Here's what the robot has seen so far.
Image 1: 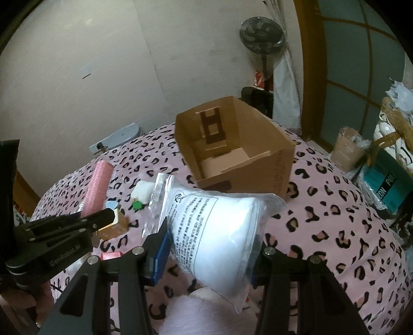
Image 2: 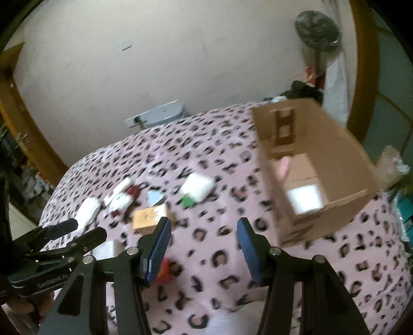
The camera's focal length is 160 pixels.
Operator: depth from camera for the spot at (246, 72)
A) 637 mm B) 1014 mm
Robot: B)
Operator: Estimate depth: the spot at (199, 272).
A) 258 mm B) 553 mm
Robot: A)
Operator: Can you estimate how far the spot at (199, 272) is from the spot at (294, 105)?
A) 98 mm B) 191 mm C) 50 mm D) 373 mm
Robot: D)
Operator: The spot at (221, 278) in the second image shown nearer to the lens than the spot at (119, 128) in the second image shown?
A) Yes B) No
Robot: A)
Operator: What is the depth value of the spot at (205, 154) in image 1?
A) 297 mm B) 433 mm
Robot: B)
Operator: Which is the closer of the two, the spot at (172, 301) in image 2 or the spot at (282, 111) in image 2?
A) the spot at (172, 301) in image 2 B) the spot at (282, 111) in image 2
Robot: A)
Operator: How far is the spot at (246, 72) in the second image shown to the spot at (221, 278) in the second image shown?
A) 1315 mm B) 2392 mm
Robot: A)
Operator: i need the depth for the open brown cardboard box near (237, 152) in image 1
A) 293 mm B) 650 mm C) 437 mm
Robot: C)
